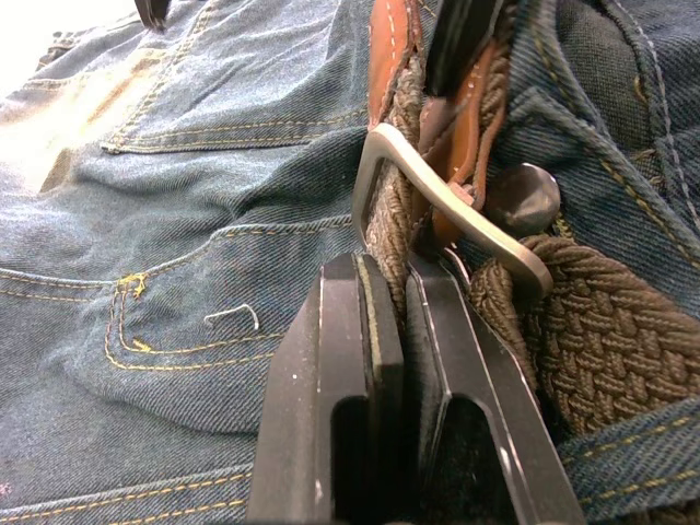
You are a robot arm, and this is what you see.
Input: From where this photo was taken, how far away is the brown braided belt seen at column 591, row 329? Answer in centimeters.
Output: 7.6 cm
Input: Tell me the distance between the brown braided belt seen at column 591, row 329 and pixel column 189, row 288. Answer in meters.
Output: 0.119 m
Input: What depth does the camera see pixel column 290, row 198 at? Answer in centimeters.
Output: 14.5 cm
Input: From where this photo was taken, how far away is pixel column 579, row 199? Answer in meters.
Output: 0.096 m
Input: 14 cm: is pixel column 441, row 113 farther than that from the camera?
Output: no
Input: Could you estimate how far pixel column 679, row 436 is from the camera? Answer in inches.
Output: 2.4 in
